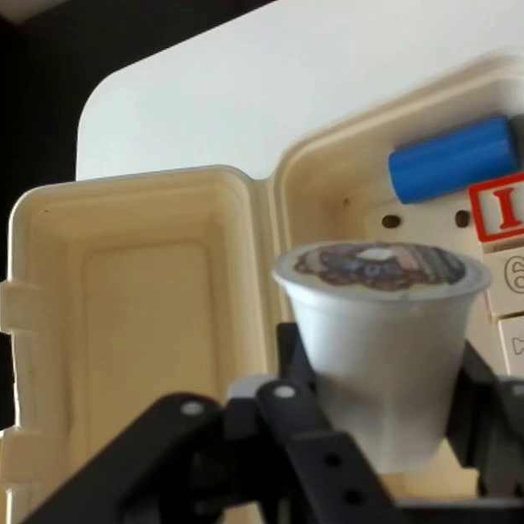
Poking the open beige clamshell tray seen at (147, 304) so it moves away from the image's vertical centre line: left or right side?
Right
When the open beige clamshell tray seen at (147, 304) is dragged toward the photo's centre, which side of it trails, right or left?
Left
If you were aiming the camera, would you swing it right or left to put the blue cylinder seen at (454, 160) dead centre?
Right
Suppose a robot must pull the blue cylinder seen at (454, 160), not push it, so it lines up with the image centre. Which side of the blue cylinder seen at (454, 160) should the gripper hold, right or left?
Left
